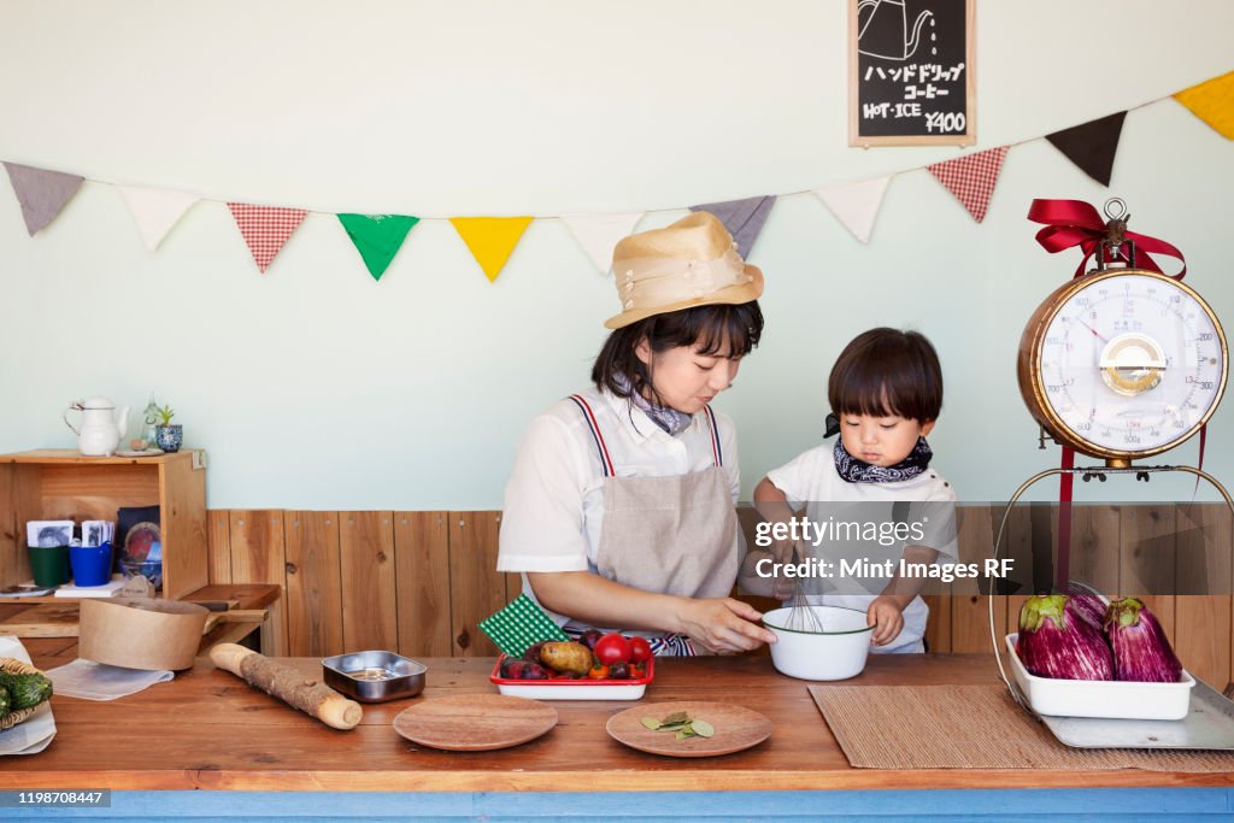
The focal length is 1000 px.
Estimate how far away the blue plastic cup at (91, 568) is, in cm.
288.7
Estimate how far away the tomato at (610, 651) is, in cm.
178.2
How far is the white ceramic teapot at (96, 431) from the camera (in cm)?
285.7
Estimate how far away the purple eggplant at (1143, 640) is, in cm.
151.2
